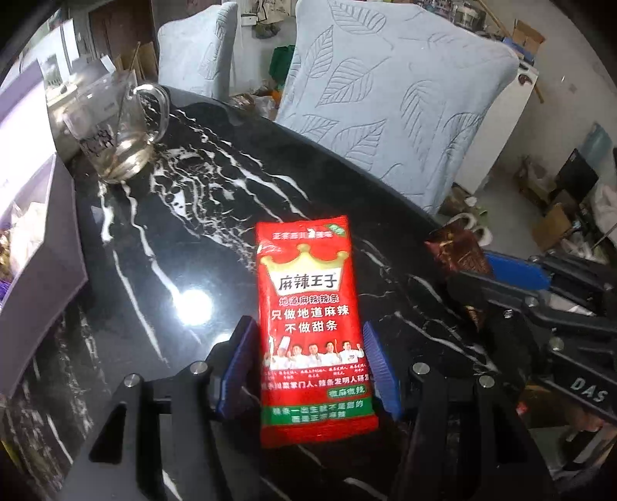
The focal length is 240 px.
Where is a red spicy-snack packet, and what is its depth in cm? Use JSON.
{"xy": [316, 388], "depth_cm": 10.0}
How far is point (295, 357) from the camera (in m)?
0.107
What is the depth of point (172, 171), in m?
0.191
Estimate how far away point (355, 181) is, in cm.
18.7
